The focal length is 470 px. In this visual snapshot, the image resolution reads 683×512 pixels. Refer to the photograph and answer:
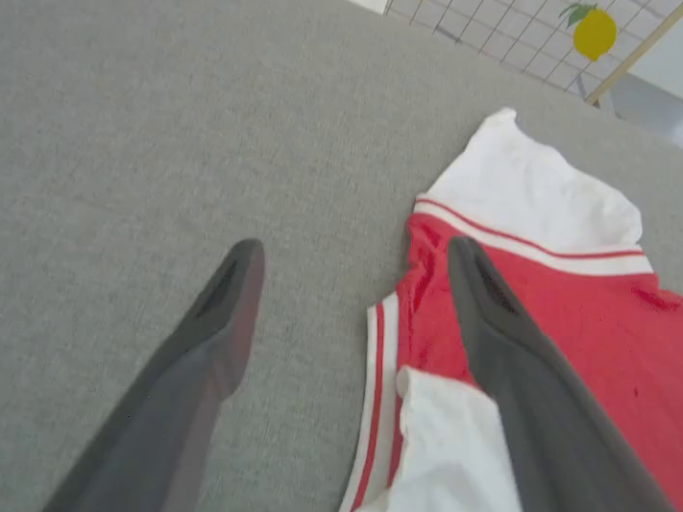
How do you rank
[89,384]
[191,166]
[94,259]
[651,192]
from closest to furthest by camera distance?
[89,384], [94,259], [191,166], [651,192]

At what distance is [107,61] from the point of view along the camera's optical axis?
27.1 centimetres

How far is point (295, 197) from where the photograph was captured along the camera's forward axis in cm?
26.1

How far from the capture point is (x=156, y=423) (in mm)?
71

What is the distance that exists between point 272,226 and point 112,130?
0.102 m

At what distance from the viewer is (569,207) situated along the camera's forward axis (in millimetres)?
314

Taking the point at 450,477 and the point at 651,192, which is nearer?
the point at 450,477

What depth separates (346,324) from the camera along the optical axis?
0.235m

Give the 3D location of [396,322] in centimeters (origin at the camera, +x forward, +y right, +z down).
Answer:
(23.2, 2.6, 3.2)

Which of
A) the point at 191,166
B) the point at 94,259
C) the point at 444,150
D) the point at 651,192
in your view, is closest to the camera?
the point at 94,259

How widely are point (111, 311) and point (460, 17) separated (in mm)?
858

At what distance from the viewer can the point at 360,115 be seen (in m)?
0.307

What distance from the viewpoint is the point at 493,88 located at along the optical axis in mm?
379

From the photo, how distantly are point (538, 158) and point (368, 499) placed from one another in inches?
9.80

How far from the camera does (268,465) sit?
0.201 m

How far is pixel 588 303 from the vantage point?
0.279 m

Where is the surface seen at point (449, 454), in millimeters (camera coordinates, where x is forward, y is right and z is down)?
(210, 46, 86)

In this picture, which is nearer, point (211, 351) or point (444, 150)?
point (211, 351)

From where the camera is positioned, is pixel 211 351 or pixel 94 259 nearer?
pixel 211 351

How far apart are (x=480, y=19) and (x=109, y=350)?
87.8 cm

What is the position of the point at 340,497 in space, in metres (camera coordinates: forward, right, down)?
(0.205, -0.001, 0.102)

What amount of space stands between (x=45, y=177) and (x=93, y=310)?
7.7 cm

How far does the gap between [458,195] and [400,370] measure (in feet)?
0.396
